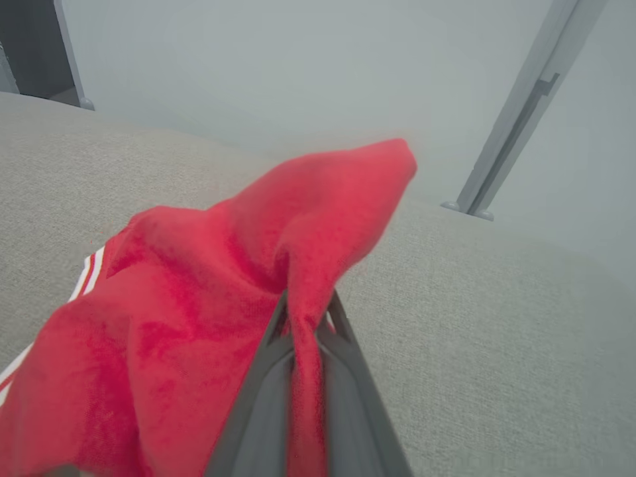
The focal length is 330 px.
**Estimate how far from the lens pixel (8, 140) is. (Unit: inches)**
Pixel (8, 140) sits about 14.3 inches away.

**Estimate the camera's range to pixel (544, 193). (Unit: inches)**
Somewhere near 26.0 inches.

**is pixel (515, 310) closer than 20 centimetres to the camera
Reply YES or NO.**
NO

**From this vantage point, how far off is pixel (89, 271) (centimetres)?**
About 22.3 centimetres.

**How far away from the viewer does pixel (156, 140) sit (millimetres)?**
It's about 428 millimetres away.

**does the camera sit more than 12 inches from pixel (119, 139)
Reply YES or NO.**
YES

